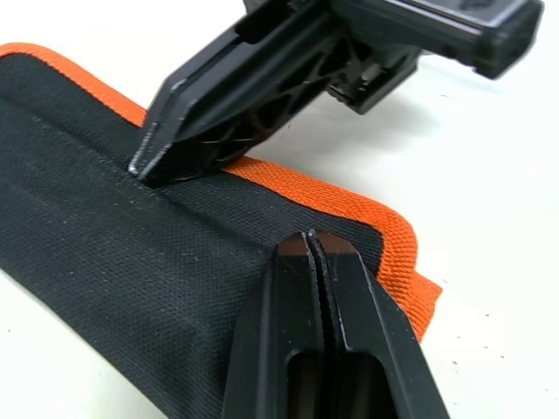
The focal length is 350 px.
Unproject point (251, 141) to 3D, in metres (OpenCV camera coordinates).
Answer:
(-0.009, -0.022, 0.114)

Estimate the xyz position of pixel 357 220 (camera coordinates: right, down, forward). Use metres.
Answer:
(0.023, 0.003, 0.103)

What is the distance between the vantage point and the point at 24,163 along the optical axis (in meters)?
0.11

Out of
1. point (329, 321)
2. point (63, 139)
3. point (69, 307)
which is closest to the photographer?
point (329, 321)

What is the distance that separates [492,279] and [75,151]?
0.474 ft

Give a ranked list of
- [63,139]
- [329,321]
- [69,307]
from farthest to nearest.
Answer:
1. [63,139]
2. [69,307]
3. [329,321]

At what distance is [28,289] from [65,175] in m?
0.04

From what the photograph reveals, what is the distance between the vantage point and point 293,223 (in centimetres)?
10.4

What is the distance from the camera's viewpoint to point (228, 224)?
0.335 ft

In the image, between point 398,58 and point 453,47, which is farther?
point 398,58

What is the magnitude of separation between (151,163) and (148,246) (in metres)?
0.03

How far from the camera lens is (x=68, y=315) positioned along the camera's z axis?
3.59 inches

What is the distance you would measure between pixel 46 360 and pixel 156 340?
44mm

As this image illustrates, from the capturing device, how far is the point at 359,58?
0.11 meters

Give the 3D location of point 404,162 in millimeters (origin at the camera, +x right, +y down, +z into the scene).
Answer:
(51, -19, 139)

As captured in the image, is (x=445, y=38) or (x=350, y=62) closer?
(x=445, y=38)

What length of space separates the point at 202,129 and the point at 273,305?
0.06 m

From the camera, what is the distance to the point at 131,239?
0.315 ft

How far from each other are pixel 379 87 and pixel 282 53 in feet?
0.14

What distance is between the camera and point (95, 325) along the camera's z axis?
88 mm

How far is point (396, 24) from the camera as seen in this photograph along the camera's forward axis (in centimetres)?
8.5

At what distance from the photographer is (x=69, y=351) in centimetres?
10.0
